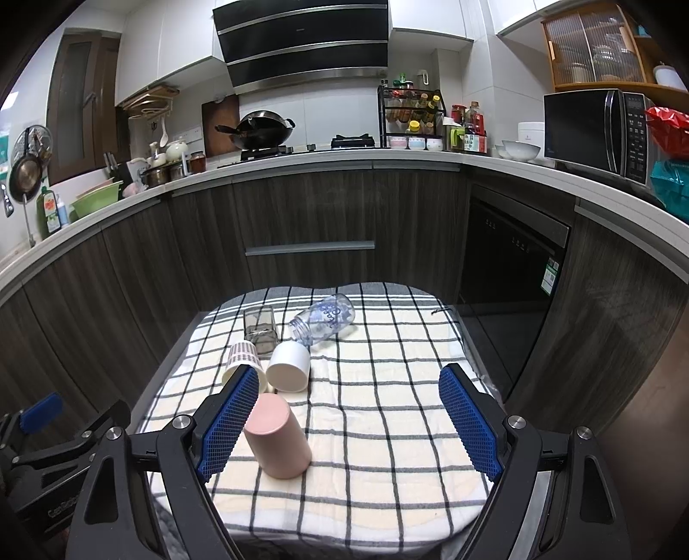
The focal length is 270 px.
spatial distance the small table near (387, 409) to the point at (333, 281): 0.896 metres.
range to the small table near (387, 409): 0.372 metres.
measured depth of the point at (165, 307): 1.048 metres.
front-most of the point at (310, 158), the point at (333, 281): The point at (310, 158).
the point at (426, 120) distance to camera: 1.145 metres.
